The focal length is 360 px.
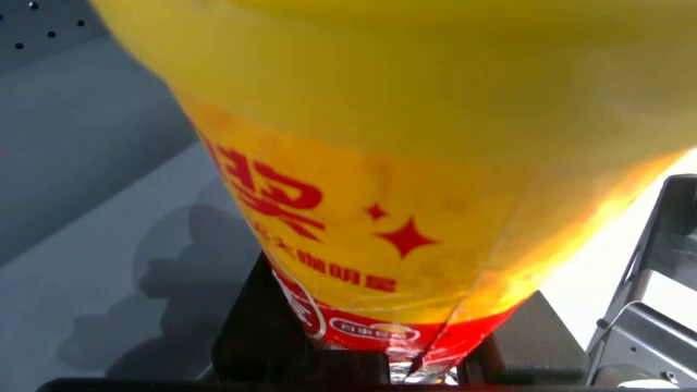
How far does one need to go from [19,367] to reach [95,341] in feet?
0.099

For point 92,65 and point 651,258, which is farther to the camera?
point 651,258

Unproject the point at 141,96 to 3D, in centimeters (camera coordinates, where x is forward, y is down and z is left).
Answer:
(27.3, -8.0, 15.9)

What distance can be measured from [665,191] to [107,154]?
2.080 feet

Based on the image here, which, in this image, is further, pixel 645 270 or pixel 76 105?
pixel 645 270

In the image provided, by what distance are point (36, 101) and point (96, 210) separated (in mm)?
104

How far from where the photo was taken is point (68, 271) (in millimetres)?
195

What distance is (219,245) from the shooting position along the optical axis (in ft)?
0.733

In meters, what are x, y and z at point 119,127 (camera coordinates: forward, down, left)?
(0.253, -0.052, 0.163)

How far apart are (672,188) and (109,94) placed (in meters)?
0.653

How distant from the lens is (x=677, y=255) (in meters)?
0.416

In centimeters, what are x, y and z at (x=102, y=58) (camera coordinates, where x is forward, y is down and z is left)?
(28.4, -11.4, 19.7)

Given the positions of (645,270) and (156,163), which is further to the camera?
(645,270)

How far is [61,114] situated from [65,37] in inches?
2.94

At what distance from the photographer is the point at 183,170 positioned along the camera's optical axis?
0.810 feet

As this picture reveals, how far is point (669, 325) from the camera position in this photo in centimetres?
35.7

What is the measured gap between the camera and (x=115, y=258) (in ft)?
0.670

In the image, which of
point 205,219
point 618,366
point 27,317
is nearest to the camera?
point 27,317

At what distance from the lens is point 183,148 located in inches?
10.12

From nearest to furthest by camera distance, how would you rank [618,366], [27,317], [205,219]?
[27,317] → [205,219] → [618,366]

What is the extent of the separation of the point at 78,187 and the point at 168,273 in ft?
0.273

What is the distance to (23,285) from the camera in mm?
186

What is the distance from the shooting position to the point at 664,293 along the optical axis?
374 millimetres
